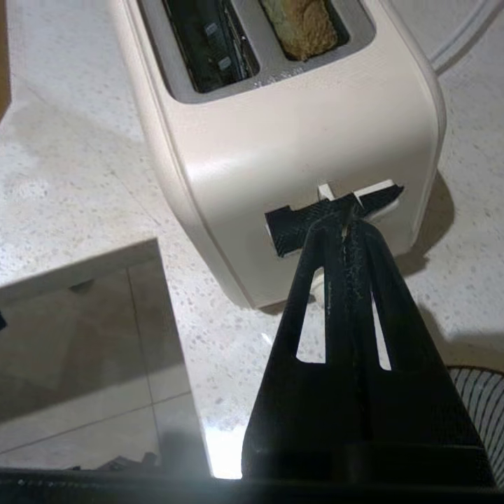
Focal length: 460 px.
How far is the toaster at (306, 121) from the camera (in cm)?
19.1
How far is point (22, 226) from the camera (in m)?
0.37
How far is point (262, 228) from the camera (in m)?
0.20
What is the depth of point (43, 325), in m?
1.31
